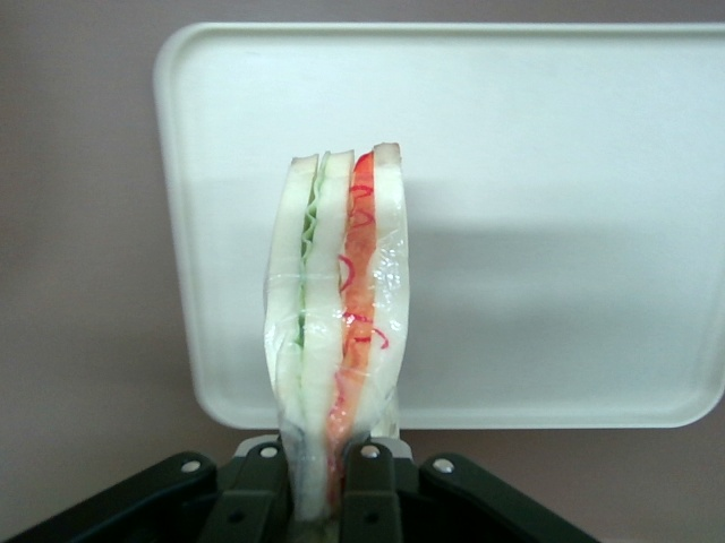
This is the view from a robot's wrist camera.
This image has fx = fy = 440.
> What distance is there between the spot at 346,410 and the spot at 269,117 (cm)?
about 20.3 cm
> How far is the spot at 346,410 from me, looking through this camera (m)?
about 0.122 m
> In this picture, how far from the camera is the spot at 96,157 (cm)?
about 27.5 cm
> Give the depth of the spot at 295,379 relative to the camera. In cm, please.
about 12.5 cm
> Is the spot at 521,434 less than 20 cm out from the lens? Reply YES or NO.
NO
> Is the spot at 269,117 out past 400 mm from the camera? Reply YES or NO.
NO
